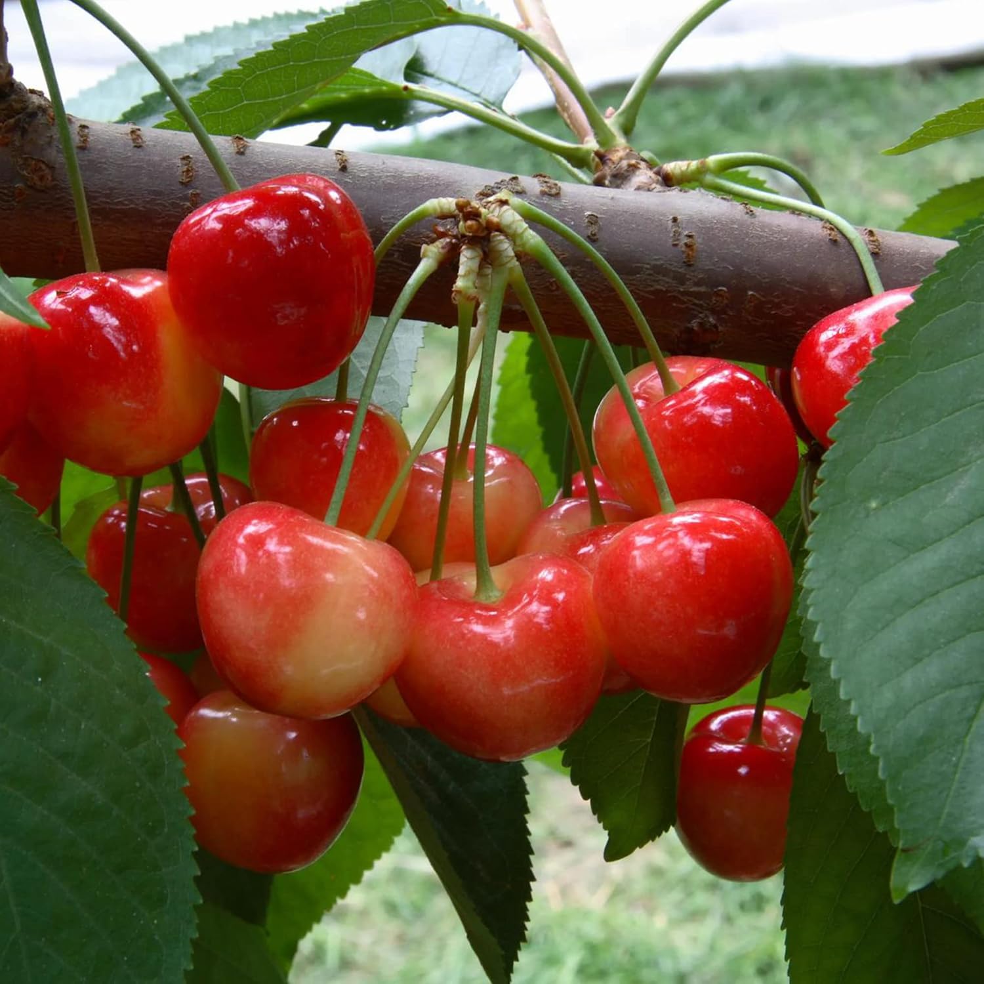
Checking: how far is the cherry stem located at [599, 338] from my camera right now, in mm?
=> I'd say 229 millimeters.
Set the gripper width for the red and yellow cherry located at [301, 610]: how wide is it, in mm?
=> Something like 24 millimeters.
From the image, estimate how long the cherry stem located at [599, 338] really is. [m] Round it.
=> Roughly 0.04 meters at its longest.
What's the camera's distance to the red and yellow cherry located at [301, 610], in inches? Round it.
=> 8 inches.
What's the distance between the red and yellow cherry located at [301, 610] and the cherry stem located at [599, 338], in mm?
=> Estimated: 49 millimeters.
